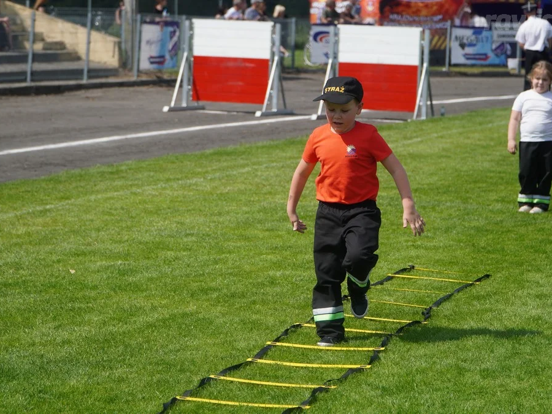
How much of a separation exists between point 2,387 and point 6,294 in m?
2.04

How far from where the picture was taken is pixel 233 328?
6.44m

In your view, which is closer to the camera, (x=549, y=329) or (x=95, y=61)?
(x=549, y=329)

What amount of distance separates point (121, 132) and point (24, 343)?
1177 cm

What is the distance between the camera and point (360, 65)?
66.2 ft

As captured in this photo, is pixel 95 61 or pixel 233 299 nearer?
pixel 233 299

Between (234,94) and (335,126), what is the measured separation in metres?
15.2

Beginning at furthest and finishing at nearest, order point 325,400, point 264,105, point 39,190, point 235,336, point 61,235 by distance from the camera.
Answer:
point 264,105, point 39,190, point 61,235, point 235,336, point 325,400

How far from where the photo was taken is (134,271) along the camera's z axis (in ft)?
26.2

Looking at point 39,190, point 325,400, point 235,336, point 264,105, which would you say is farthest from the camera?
point 264,105

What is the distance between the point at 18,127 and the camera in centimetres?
1784

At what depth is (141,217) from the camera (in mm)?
10257

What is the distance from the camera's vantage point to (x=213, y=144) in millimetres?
16490

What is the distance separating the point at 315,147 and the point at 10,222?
4.78 metres

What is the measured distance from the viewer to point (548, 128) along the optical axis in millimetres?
10493

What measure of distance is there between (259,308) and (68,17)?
22476 millimetres

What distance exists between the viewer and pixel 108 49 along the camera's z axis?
93.7 ft

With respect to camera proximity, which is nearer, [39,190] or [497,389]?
[497,389]

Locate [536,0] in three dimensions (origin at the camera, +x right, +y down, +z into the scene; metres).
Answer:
(9.55, -7.56, 35.55)

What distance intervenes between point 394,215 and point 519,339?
446cm

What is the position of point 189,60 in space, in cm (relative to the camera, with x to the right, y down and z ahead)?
(-192, -324, 2148)

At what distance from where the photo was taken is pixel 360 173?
6.15 m

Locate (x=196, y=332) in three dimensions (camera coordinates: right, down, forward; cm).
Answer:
(-52, 82, 635)
